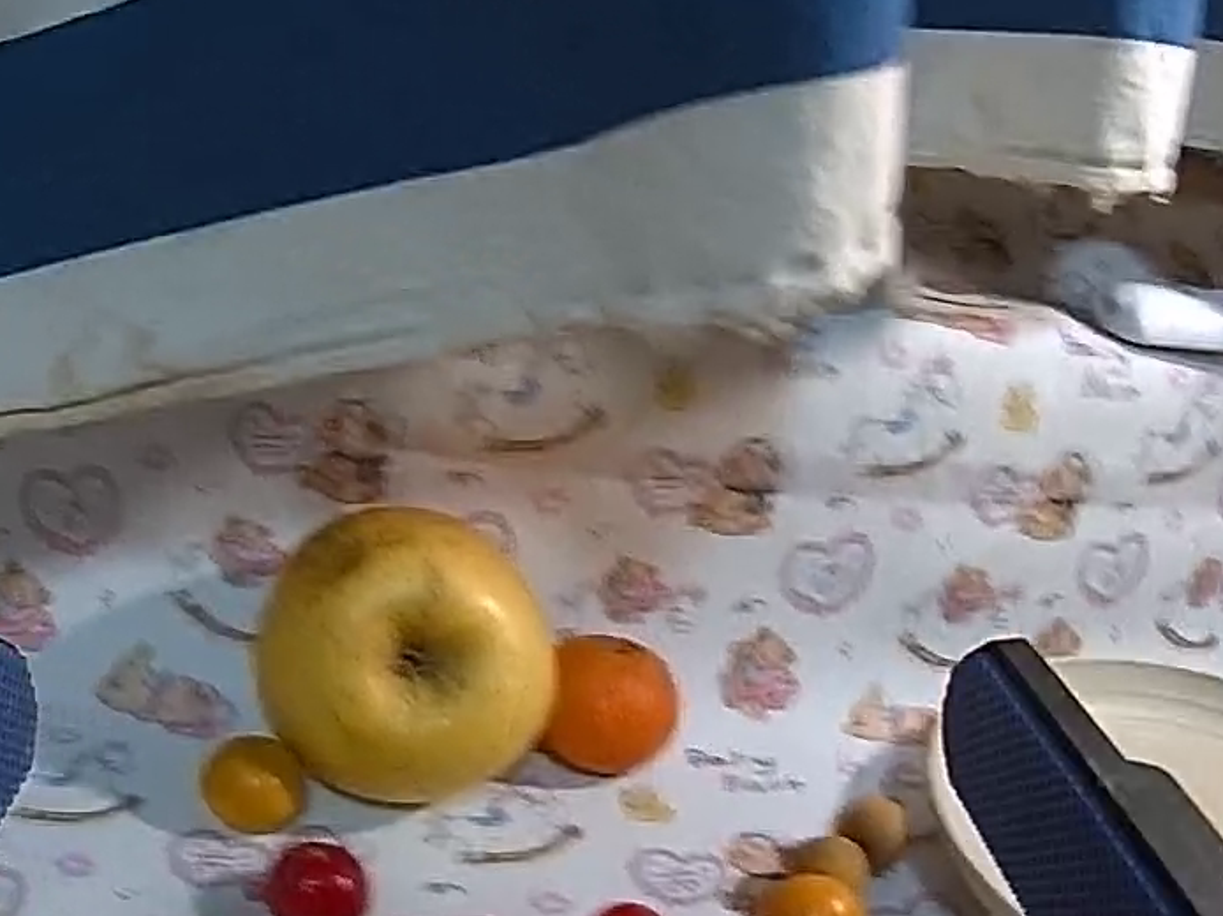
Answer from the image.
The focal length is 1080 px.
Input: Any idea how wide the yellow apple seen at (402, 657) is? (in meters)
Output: 0.081 m
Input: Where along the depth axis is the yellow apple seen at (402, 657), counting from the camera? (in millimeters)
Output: 287 mm
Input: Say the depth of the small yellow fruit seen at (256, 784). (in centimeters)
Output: 27.9 cm
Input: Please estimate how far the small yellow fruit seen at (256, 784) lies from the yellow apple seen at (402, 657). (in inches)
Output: 2.2 in
